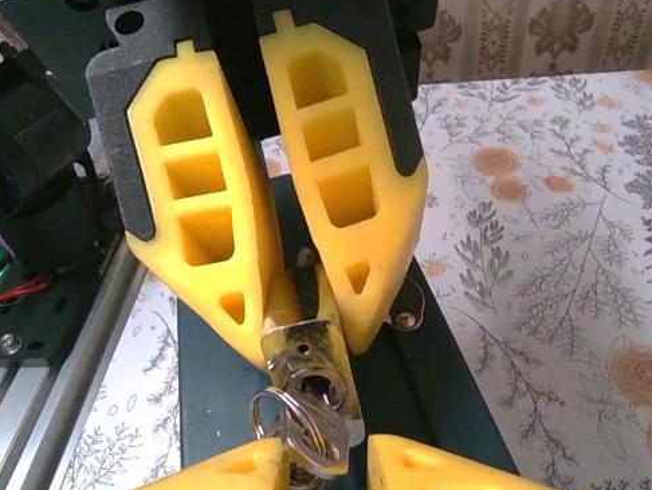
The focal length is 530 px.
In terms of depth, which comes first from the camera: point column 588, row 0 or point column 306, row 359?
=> point column 306, row 359
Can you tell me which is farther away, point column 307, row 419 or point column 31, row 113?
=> point column 31, row 113
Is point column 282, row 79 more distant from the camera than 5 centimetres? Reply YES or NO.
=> YES
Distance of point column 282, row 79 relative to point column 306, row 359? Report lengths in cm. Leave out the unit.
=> 5.3
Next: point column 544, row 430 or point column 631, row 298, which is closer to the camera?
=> point column 544, row 430
